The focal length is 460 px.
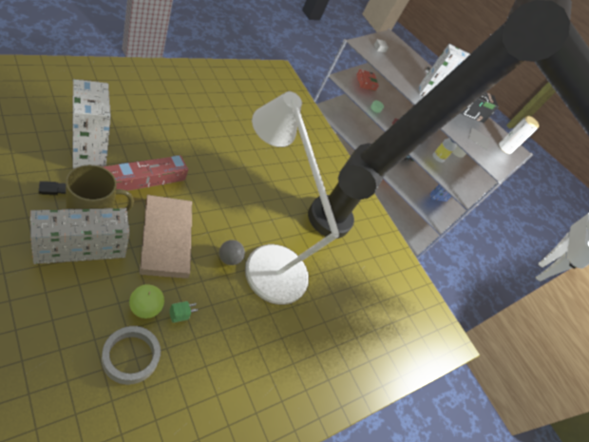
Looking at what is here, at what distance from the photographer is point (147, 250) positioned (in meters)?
0.94

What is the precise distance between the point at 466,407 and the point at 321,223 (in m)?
1.25

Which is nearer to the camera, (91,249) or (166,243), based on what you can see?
(91,249)

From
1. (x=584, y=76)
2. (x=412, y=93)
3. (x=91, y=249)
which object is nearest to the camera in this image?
(x=584, y=76)

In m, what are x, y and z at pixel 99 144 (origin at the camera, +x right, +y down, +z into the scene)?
(-0.414, -0.161, 0.970)

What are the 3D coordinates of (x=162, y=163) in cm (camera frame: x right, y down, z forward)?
(-30.5, -13.4, 105.9)

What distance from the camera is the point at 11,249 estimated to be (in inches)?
33.76

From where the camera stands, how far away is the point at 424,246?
1888 millimetres

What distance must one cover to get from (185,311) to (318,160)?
64.1 cm

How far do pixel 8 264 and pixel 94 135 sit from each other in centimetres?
30.0

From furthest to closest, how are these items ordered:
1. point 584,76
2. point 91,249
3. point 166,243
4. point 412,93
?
point 412,93 > point 166,243 > point 91,249 > point 584,76

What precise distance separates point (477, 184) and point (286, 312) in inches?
41.86

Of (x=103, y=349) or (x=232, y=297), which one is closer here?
(x=103, y=349)

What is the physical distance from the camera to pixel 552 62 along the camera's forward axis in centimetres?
73.1

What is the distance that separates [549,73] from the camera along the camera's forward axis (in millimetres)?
749

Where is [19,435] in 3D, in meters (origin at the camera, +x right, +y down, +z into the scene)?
(-0.421, 0.329, 0.699)

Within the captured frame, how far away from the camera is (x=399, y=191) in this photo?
1782 millimetres

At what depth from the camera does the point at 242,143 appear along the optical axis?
4.124ft

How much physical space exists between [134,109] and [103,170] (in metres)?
0.33

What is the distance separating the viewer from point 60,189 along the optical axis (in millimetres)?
954

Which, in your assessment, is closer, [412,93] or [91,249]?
[91,249]

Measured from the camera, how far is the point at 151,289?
2.802ft

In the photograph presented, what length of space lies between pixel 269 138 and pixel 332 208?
276 mm
